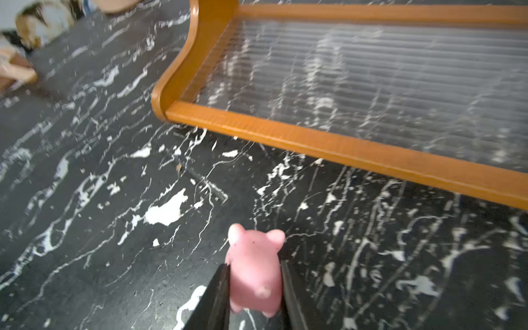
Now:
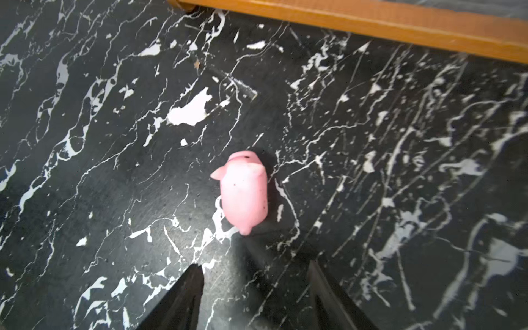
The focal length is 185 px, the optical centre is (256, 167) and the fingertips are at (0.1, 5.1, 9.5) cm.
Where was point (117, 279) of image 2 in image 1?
out of view
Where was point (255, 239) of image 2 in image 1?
out of view
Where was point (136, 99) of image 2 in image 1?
[120, 197]
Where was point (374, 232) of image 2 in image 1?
out of view
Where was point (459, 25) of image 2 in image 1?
[387, 158]
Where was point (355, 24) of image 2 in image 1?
[305, 149]
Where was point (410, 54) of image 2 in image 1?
[358, 168]
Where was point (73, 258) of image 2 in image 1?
out of view
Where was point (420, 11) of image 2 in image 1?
[356, 143]
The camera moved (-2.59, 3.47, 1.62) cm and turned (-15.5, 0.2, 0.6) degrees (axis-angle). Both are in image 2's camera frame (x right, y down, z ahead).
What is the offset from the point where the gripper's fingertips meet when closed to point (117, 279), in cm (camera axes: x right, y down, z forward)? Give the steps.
In image 1: out of view, so can't triangulate
Depth ≈ 13.6 cm
Right of the camera ≈ -10.3 cm
Down from the camera ≈ 7.8 cm
Offset = (right, down, depth) − fingertips = (-10.3, 7.8, 13.6) − (0.1, 5.1, 9.5) = (-10.4, 2.7, 4.1) cm
Would closing now pinch that exact spot? no
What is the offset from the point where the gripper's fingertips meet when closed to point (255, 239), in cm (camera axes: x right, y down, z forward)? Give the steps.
In image 1: out of view, so can't triangulate
Depth ≈ 12.6 cm
Right of the camera ≈ -0.1 cm
Down from the camera ≈ 4.6 cm
Offset = (right, down, depth) − fingertips = (-0.1, 4.6, 12.6) − (0.1, 5.1, 9.5) = (-0.2, -0.5, 3.1) cm
Would closing now pinch that exact spot? no
